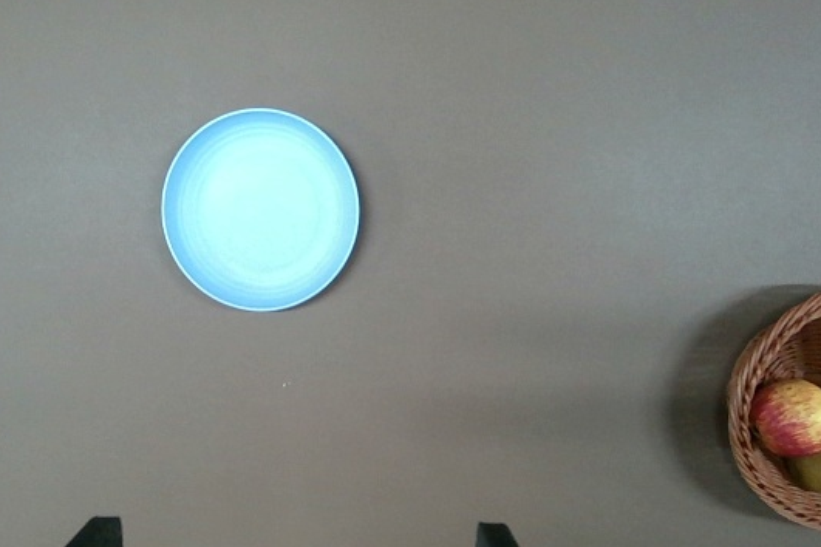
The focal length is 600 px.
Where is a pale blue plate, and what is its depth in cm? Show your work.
Position in the image: (262, 200)
Edges: (261, 108), (261, 309)
Apparent size = 309 - 108 = 201 px
Real size ≈ 19.8 cm
Depth = focal length · real size / apparent size = 600 · 19.8 / 201 = 59.1 cm
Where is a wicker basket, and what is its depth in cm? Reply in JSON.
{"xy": [787, 348], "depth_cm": 59.2}
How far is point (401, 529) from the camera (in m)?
0.659
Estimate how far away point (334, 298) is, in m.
0.627
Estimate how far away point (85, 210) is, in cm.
62.9
